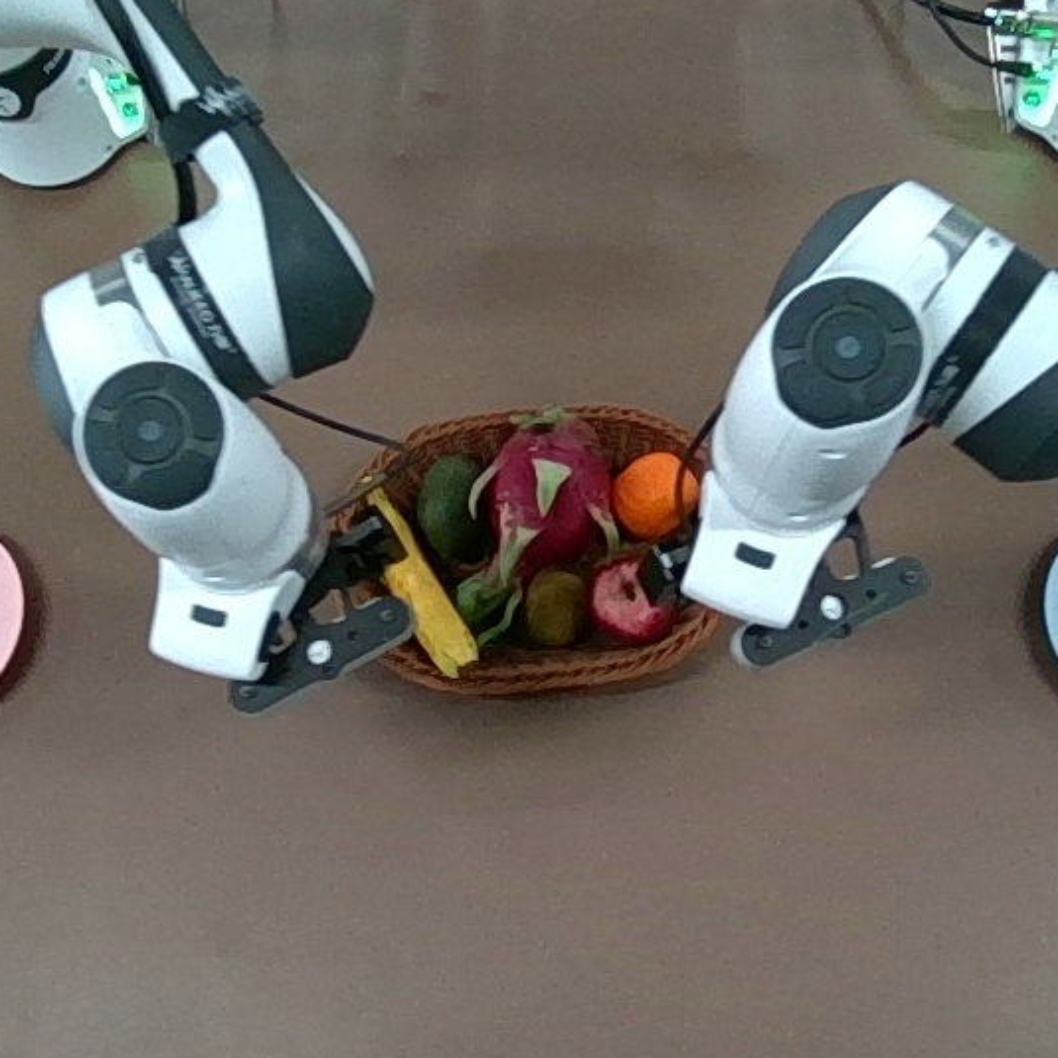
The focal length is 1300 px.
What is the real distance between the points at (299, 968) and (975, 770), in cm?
57.0
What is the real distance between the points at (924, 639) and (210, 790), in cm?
61.4
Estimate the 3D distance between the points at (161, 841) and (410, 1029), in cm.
25.6
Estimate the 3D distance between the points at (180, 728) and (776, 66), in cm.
87.3
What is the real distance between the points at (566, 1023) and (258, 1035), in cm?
23.9
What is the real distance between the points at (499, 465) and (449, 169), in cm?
37.9
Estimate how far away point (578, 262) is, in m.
1.24
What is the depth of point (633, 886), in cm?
104.6
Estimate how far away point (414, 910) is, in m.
1.04
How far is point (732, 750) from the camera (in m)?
1.08
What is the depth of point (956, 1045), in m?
1.00
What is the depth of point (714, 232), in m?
1.26
